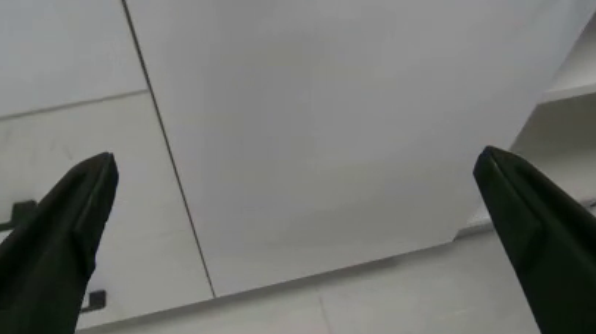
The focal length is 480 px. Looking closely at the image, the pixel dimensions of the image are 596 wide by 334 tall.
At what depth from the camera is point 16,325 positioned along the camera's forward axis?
0.233 feet

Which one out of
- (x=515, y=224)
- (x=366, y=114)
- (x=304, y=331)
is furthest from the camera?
(x=304, y=331)

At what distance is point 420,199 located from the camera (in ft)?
2.024

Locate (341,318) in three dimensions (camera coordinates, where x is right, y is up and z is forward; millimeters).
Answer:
(71, -253, 793)

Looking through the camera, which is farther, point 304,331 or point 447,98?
point 304,331

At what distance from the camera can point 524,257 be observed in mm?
108

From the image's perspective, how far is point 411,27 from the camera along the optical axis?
1.285ft

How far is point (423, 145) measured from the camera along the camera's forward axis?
0.524 m

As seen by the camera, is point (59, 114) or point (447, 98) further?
point (447, 98)

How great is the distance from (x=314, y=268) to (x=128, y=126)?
38.5cm

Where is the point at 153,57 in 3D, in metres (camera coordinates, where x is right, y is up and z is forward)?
(-0.105, 0.078, 0.345)

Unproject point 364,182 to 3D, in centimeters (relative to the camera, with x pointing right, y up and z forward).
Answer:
(7.3, -1.8, 54.6)

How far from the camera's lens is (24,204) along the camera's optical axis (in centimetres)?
42.5

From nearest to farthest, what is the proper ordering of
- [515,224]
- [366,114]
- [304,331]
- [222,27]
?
1. [515,224]
2. [222,27]
3. [366,114]
4. [304,331]

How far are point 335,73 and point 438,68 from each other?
0.097 meters

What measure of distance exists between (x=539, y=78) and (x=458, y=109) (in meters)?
0.083

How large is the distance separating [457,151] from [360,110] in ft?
0.526

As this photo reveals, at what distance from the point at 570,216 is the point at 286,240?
1.680 ft

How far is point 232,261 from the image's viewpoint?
23.82 inches

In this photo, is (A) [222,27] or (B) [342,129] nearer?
(A) [222,27]

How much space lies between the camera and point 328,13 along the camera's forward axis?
35.9 cm

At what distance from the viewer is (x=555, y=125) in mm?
880

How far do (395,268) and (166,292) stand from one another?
41.1 centimetres
